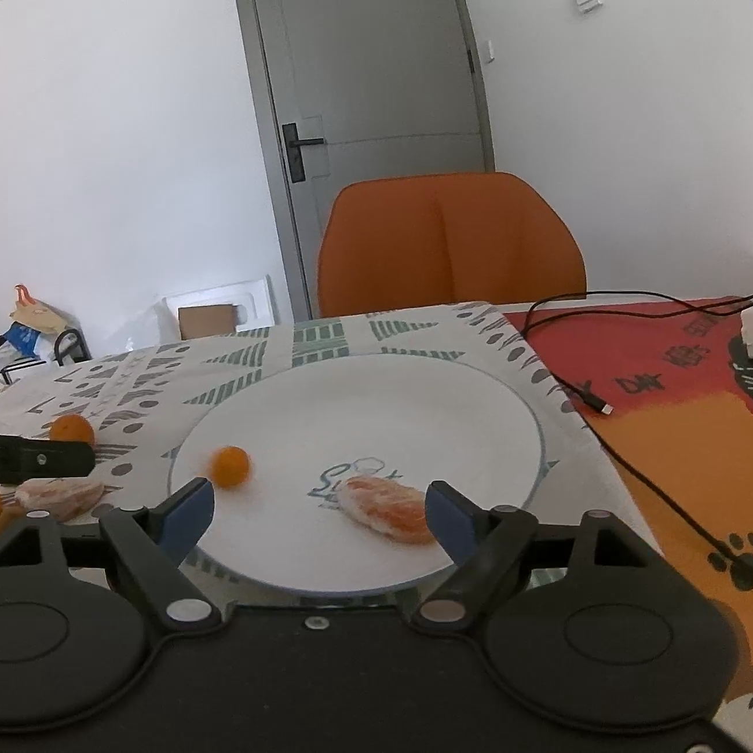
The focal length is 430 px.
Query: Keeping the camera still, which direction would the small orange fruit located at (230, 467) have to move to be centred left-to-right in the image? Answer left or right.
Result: right
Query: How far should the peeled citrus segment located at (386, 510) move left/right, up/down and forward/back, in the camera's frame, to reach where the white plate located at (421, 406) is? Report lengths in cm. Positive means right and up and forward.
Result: (+3.7, +4.6, +8.5)
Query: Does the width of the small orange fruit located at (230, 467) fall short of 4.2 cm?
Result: Yes.
